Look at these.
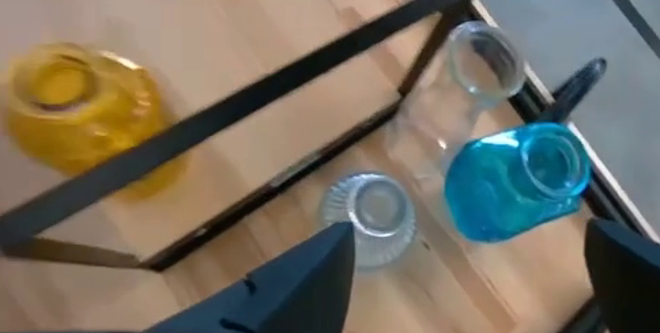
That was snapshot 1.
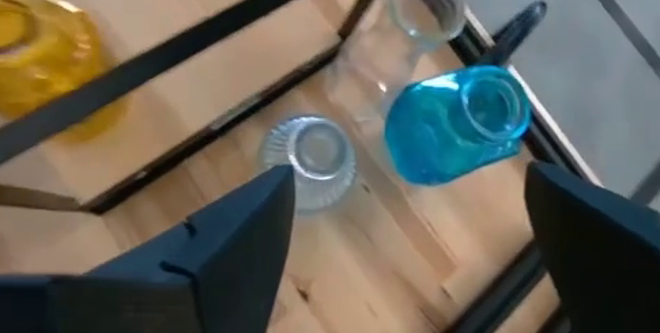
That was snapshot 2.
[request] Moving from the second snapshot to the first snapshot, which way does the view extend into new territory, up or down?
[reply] Up
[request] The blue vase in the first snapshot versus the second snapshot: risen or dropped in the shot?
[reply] Dropped
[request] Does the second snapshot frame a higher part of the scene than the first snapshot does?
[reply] No
